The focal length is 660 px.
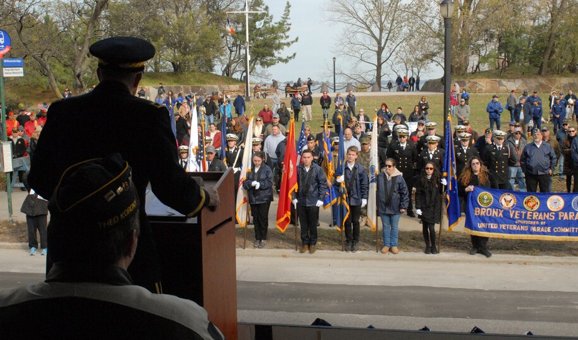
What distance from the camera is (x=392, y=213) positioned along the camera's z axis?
42.6 feet

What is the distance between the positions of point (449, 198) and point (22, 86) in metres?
37.6

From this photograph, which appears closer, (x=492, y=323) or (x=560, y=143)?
(x=492, y=323)

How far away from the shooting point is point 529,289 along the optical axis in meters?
11.0

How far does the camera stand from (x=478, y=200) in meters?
12.8

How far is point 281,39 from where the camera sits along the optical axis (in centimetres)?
5721

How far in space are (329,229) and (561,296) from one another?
5.79 metres

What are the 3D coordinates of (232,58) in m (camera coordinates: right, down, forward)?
(-5.08, -10.04, 59.06)

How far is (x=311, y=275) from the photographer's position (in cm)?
1199

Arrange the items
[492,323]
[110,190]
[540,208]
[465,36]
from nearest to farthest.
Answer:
[110,190] < [492,323] < [540,208] < [465,36]

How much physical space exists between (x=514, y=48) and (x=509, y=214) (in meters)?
39.8

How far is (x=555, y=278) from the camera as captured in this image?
11.7 metres

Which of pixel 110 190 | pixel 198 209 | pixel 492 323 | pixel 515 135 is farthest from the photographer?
pixel 515 135

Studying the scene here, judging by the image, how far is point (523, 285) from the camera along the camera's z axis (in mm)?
11261

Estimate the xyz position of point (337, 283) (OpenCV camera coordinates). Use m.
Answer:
(0.84, 1.98, 11.41)

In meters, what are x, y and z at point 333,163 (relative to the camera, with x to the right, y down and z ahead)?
(1.08, -0.17, 15.69)

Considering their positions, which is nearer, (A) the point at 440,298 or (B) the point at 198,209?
(B) the point at 198,209

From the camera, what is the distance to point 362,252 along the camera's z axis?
13374 millimetres

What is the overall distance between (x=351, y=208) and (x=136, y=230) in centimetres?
1189

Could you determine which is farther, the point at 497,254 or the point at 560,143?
the point at 560,143

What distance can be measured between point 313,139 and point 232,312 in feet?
46.0

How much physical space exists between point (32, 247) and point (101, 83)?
39.8 feet

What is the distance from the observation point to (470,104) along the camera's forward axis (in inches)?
1459
